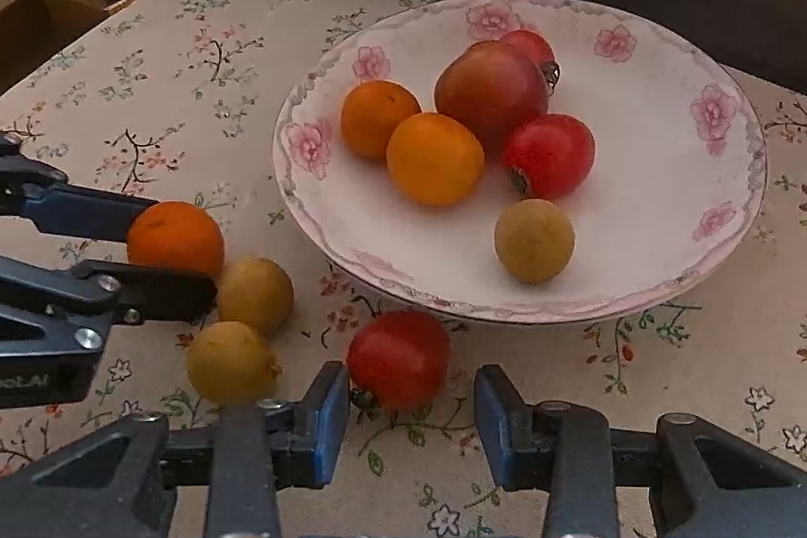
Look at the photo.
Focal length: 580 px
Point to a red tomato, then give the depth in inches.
(x=398, y=358), 5.5 inches

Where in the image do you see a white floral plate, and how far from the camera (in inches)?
(x=737, y=201), 6.6 inches

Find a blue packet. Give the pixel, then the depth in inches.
I can't answer that: there isn't a blue packet in the photo.

